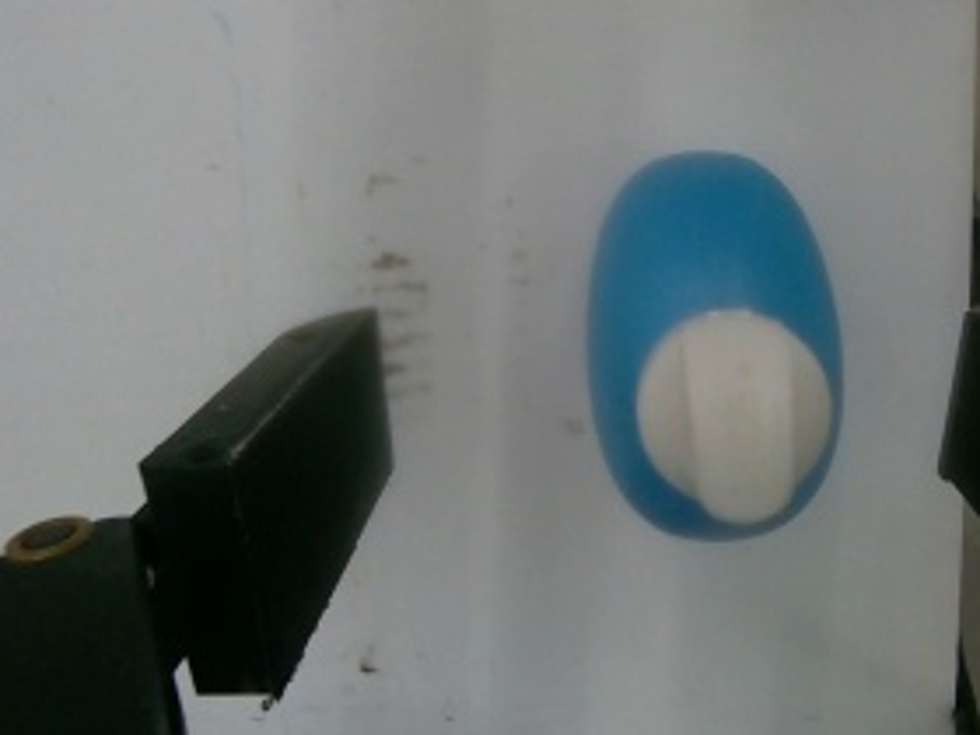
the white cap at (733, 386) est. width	32 mm
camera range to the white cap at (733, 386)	120 mm
